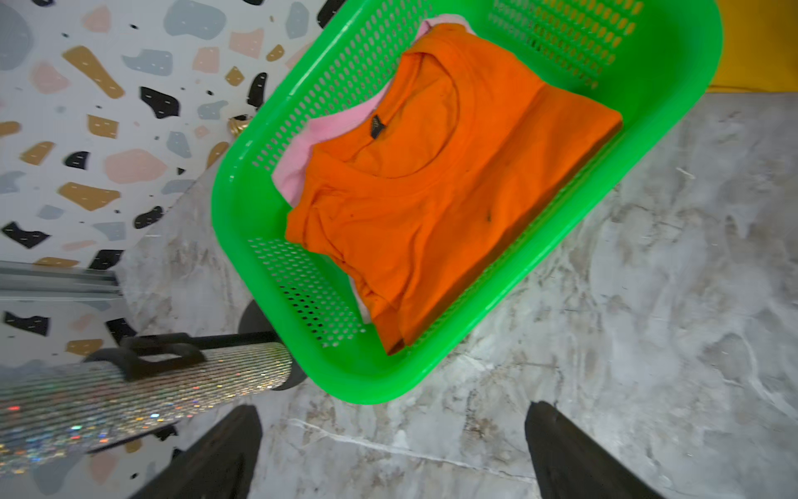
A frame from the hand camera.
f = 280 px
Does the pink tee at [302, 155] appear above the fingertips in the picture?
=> Yes.
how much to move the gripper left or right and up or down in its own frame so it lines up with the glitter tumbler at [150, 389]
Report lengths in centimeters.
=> It's 12.9 centimeters to the left and 3.7 centimeters down in the gripper's frame.
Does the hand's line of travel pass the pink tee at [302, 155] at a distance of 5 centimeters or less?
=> no
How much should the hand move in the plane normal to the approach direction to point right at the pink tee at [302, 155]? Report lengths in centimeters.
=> To center the pink tee at [302, 155] on the tool axis, the gripper moves 9.4 centimeters to the left and 4.6 centimeters up.
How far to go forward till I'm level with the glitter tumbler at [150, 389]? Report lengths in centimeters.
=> I'd say 4.0 centimeters.
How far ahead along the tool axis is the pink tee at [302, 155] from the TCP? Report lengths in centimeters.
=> Estimated 23.5 centimeters.
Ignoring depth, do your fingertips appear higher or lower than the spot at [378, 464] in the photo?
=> The fingertips are higher in the photo.
